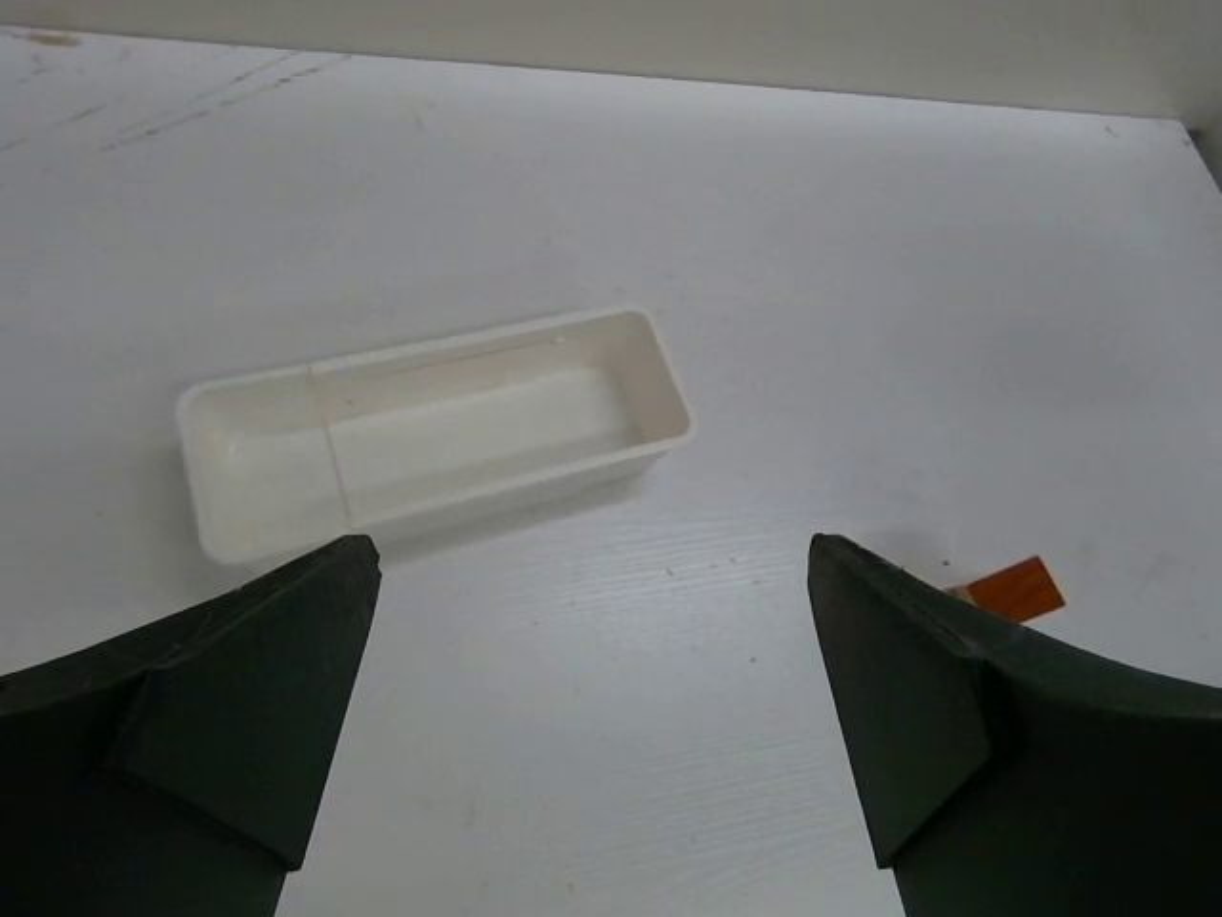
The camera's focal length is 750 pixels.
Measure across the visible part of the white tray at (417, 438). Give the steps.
Actual span ≈ 26.9 cm
Edge pixels: (190, 480), (678, 390)
Span in the image = sqrt((678 - 190)^2 + (480 - 390)^2) = 496 px
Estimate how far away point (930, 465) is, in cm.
54.5
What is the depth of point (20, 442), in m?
0.405
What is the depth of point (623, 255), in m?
0.550
